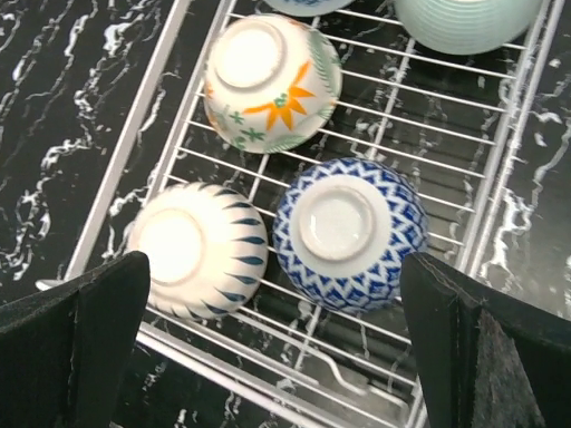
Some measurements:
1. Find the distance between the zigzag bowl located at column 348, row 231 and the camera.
~0.279 meters.
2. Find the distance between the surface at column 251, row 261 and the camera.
~0.323 meters.
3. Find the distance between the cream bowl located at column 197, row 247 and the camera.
~0.310 meters.
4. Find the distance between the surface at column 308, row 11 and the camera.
~0.370 meters.
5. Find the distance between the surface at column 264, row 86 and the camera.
~0.321 meters.
